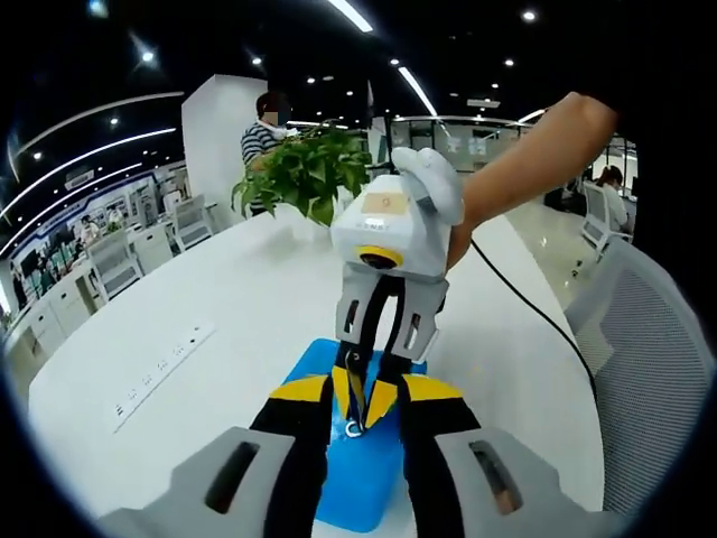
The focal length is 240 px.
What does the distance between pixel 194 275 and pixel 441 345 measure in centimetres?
65.5

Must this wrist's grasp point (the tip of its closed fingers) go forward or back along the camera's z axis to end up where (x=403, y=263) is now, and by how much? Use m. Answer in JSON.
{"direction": "forward", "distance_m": 0.023}

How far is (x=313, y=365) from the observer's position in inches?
9.06

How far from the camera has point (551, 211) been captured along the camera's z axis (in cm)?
374.8

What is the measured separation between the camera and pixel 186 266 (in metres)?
0.630

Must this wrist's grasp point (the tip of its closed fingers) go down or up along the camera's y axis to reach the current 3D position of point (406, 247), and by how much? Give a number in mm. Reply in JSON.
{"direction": "up", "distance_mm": 71}

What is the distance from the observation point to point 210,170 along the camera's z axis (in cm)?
253.4

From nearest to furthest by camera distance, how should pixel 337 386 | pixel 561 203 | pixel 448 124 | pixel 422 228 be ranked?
pixel 422 228, pixel 337 386, pixel 561 203, pixel 448 124

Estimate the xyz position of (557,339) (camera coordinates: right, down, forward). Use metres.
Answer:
(0.280, 0.099, 0.248)

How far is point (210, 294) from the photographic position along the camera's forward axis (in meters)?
0.455

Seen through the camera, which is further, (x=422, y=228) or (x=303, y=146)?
(x=303, y=146)

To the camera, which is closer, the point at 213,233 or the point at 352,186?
the point at 352,186

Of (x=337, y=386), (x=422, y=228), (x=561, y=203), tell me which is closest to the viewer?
(x=422, y=228)

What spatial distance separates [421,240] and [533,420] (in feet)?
0.752

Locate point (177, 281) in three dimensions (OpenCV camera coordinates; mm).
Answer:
(-538, 33, 529)

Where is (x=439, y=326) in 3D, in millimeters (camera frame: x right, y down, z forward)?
(108, 80, 320)

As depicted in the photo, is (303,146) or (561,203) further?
(561,203)

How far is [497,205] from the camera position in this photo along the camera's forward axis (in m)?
0.198

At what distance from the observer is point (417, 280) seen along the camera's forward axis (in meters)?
0.171

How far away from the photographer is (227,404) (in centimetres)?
21.7

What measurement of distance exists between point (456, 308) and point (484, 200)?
0.200 metres

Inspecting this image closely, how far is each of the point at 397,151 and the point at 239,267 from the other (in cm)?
56.3

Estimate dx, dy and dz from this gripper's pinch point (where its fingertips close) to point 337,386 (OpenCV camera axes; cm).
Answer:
(-2.4, 3.3, 5.5)

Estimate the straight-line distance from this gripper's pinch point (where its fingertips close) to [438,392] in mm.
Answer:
41

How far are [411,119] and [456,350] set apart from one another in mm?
6364

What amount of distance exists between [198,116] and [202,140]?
42.7 cm

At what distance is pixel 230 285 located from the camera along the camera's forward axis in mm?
484
